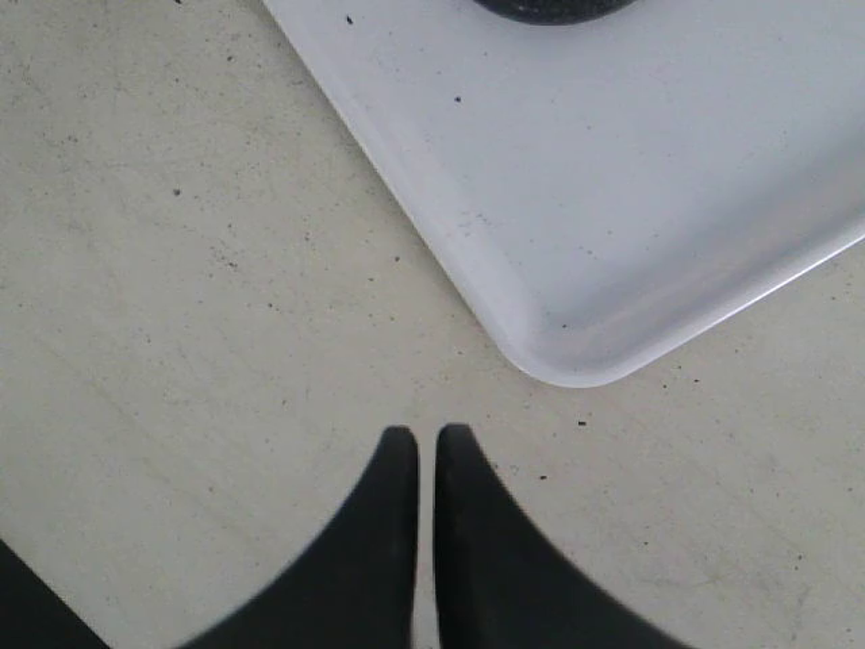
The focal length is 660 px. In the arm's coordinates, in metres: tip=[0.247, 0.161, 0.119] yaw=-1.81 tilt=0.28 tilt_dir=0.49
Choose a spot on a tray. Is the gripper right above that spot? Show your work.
Tray: at (614, 179)
Where the gripper would land: (486, 338)
Error right in the picture ≈ 0.042 m
Error up in the picture ≈ 0.057 m
Picture right, in the arm's axes = (cos(yaw), sin(yaw)) = (cos(-1.81), sin(-1.81)) = (-0.237, -0.972)
Picture up, in the arm's axes = (-sin(yaw), cos(yaw)) = (0.972, -0.237)
Move = error right × picture right + error up × picture up = 0.042 × (-0.237, -0.972) + 0.057 × (0.972, -0.237) = (0.045, -0.054) m
New position = tip + move = (0.247, 0.161) + (0.045, -0.054) = (0.292, 0.107) m
Distance to move = √(0.045² + (-0.054)²) = 0.070 m
Lined up (within 0.02 m)? 0.070 ≥ 0.02, so no
